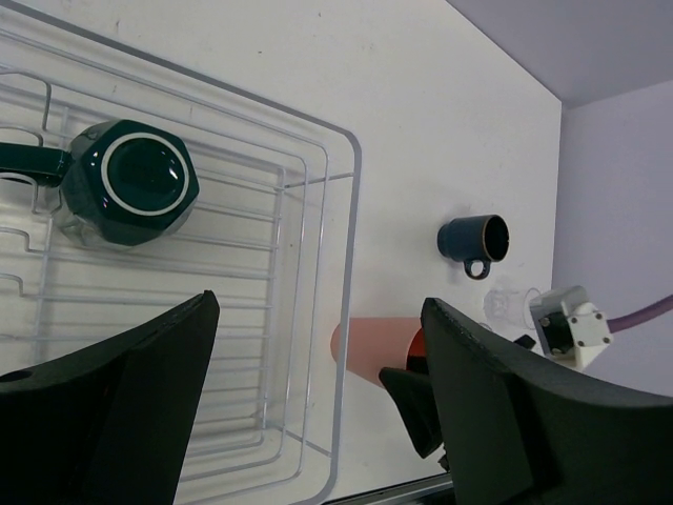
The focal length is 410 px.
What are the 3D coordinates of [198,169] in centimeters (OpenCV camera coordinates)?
(-12.8, -8.0, 38.5)

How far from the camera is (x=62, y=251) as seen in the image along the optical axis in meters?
0.318

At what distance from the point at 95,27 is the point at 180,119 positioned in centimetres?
9.3

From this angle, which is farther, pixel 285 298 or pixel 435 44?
pixel 435 44

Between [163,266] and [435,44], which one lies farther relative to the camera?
[435,44]

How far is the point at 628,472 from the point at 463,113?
25.87 inches

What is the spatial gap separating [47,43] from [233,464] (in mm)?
398

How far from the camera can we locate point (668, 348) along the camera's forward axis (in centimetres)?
68.7

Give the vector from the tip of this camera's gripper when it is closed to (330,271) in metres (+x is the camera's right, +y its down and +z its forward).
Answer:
(0.001, 0.002, 0.328)

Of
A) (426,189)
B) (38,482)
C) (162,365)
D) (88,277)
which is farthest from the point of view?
(426,189)

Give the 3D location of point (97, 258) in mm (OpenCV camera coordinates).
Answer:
(-194, 2, 333)

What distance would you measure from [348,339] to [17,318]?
0.294 m

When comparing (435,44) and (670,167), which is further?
(670,167)

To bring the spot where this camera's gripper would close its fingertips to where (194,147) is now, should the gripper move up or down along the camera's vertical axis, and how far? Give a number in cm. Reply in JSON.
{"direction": "up", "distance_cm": 11.8}

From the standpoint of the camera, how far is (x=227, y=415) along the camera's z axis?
398 mm

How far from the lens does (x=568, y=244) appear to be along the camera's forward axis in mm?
841

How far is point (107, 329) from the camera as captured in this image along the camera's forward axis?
0.337 m

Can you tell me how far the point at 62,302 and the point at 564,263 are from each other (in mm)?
861

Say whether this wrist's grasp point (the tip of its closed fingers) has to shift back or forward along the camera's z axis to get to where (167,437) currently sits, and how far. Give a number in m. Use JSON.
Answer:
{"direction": "back", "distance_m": 0.042}

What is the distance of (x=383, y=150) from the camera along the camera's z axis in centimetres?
53.1

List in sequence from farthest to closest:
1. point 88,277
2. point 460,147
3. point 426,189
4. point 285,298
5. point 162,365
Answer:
point 460,147 → point 426,189 → point 285,298 → point 88,277 → point 162,365

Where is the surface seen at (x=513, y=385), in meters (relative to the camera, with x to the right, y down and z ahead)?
(0.033, 0.024, 0.075)

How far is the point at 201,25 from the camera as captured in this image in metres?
0.387

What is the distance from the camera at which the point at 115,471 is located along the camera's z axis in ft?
0.269

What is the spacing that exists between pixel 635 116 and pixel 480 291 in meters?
0.492

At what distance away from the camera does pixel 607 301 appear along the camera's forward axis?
2.524 feet

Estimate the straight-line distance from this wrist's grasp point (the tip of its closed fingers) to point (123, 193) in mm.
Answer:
141
